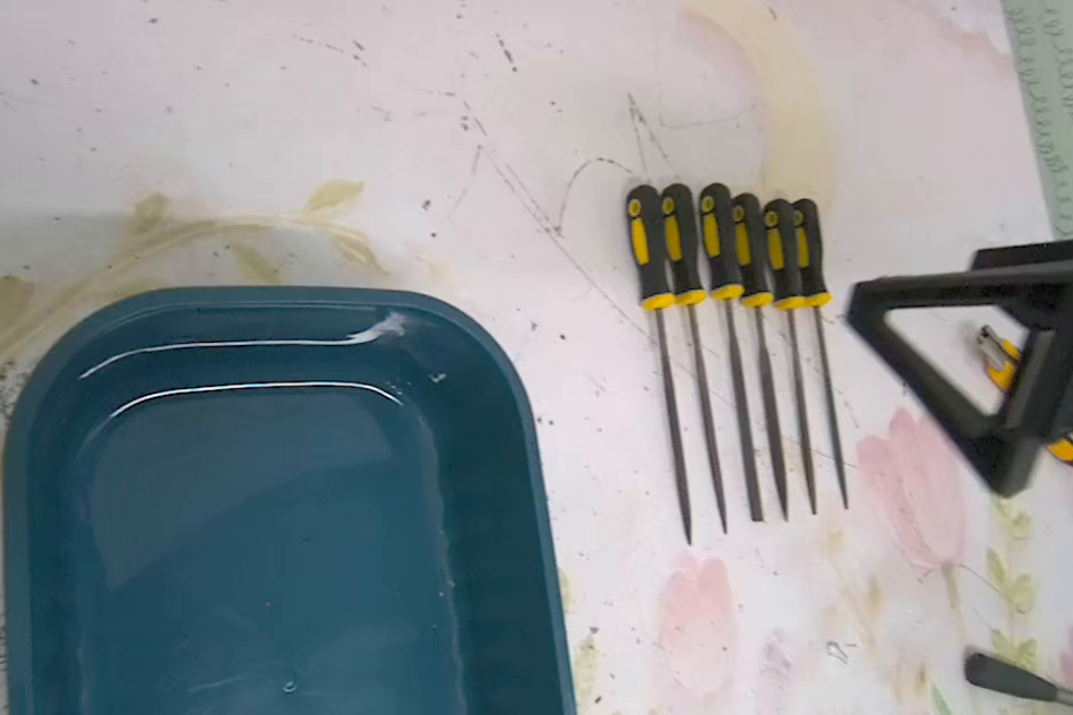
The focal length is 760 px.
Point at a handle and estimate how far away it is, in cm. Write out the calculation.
Position in the image: (659, 300)
Edges: (638, 185), (658, 310)
Apparent size = sqrt((658 - 638)^2 + (310 - 185)^2) = 127 px
Real size: about 6.4 cm
Depth = focal length * real size / apparent size = 760 * 6.4 / 127 = 38.3 cm
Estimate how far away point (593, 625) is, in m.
0.36
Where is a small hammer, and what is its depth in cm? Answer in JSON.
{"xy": [992, 672], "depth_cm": 48.6}
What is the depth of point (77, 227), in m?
0.28
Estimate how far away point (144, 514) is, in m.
0.27
